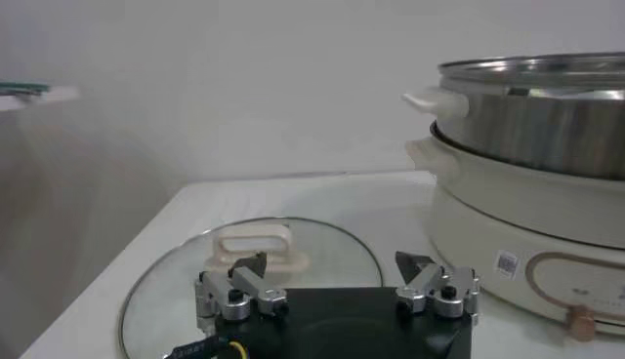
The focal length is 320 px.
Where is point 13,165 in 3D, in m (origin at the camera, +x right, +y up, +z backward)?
(-0.626, 0.036, -0.658)

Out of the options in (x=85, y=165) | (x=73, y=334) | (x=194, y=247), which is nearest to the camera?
(x=73, y=334)

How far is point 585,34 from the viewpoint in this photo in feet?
1.865

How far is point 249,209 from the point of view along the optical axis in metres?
0.540

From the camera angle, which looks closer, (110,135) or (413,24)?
(413,24)

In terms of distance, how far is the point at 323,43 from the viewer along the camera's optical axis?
57.3 centimetres

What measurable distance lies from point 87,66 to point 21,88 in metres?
0.190

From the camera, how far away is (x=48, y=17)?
0.553 m

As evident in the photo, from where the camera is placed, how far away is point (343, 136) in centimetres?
63.7

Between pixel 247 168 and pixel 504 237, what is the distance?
0.492 m

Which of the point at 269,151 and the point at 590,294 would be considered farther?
the point at 269,151

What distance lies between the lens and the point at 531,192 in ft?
0.861

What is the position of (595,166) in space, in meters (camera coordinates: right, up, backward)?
(0.200, 0.012, -0.227)

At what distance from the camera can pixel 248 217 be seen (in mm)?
515

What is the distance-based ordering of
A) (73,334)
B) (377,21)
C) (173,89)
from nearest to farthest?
(73,334), (377,21), (173,89)

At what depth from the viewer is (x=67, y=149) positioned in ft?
2.117

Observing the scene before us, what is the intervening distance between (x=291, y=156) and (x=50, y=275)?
660 mm

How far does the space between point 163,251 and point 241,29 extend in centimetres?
39.2

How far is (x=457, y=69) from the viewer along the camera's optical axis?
0.306 metres

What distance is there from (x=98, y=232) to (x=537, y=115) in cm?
83.3

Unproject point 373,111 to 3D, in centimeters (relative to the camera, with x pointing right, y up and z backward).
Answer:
(11.2, 13.7, -61.9)

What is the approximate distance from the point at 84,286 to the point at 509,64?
0.985 m

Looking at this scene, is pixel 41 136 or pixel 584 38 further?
pixel 41 136
